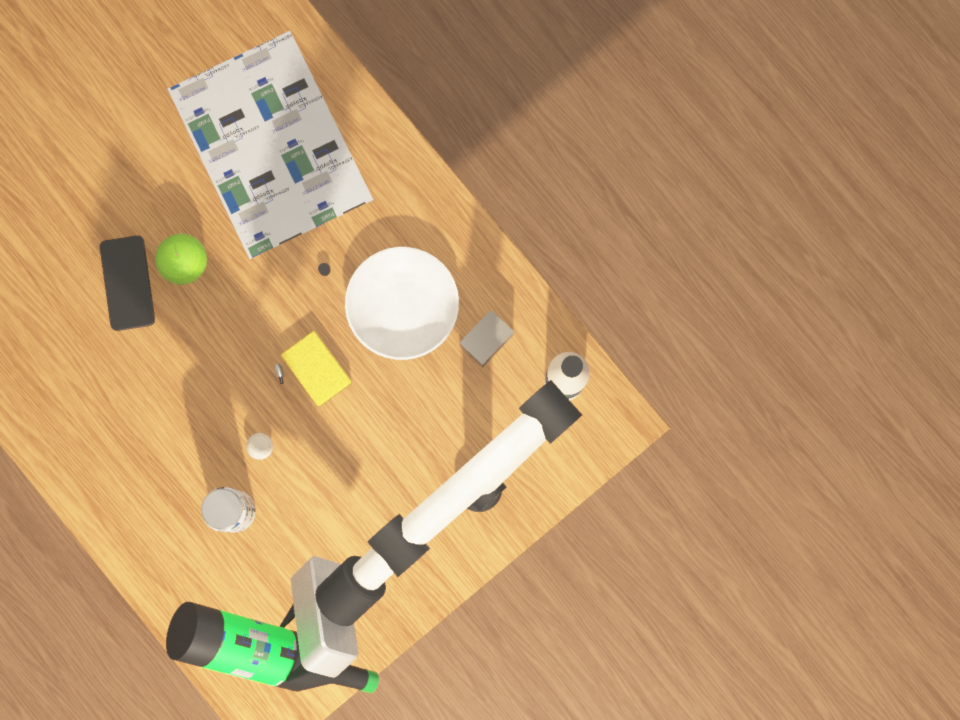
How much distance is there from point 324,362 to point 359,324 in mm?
78

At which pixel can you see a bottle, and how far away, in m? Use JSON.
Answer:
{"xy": [568, 373], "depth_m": 2.468}

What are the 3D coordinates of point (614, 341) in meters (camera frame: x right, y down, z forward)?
(0.268, -0.037, 3.536)

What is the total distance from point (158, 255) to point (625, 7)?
4.430 ft

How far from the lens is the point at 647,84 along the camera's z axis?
359.2 cm

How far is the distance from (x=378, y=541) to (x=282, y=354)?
575 mm

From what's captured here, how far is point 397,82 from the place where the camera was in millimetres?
3591

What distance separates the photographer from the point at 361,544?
8.765 ft

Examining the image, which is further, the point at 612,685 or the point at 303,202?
the point at 612,685

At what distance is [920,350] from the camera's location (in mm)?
3536

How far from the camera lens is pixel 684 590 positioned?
3.485m

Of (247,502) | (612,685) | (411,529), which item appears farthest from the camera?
(612,685)

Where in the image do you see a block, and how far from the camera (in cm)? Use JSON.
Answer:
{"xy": [486, 338], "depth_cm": 265.2}

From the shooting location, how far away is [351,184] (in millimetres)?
2730

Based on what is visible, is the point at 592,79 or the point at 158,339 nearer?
the point at 158,339

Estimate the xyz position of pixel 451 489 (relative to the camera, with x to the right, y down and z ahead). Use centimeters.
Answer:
(-3.5, 15.8, 217.0)

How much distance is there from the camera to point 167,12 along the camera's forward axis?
9.048 feet

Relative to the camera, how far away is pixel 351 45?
141.69 inches

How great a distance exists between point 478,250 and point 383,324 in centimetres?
18.5
